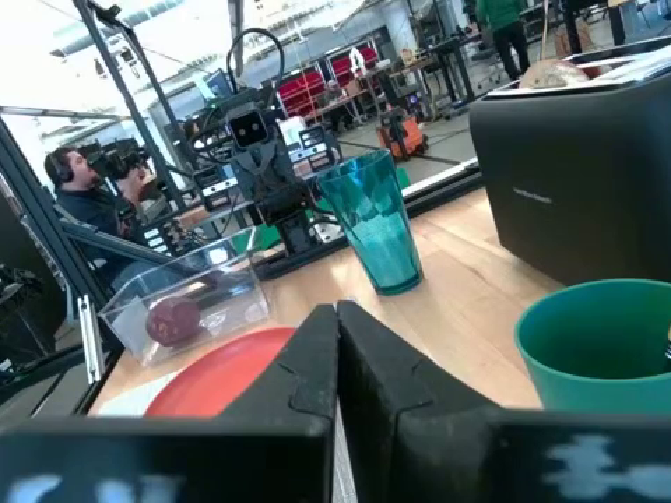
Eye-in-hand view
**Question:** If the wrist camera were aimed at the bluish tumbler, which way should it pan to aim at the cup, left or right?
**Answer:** right

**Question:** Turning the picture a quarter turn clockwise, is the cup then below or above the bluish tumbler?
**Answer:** below

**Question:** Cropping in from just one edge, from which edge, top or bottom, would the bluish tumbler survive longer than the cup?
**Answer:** bottom

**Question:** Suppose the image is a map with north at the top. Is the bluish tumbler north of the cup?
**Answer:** yes

